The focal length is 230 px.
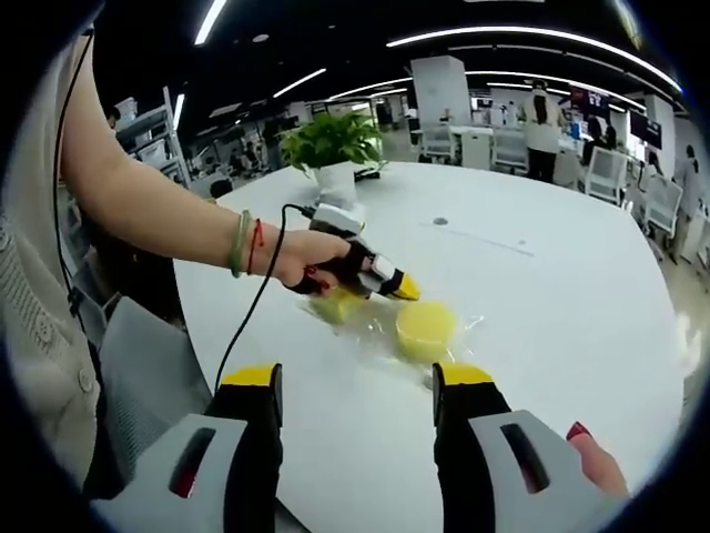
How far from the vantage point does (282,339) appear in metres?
0.344

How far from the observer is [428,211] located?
2.040 ft

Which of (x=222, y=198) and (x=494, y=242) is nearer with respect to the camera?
(x=494, y=242)

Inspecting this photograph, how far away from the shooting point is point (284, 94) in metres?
4.418

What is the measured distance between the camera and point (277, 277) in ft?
0.828

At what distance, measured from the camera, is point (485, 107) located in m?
3.911

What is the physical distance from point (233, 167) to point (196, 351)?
581.4cm

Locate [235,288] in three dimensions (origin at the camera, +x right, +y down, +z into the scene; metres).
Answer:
(-0.280, 0.058, 0.489)

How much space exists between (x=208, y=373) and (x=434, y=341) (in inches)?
13.75

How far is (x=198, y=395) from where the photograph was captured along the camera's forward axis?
0.255 meters

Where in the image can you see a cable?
[245,320]

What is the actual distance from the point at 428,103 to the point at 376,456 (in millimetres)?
5839

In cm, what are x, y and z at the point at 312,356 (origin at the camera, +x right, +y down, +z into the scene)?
(-6.3, 13.3, 30.8)

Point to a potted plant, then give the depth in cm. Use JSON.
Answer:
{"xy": [333, 150], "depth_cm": 72.2}

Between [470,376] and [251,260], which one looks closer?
[470,376]

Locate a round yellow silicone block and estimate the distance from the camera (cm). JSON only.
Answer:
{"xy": [425, 331], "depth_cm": 26.5}

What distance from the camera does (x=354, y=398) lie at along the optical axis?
9.72 inches

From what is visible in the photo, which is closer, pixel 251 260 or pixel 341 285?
pixel 251 260

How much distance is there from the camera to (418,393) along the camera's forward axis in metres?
0.236

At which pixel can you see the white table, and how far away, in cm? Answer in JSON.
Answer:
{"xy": [555, 289], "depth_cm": 29.8}

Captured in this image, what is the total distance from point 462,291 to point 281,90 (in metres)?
6.039
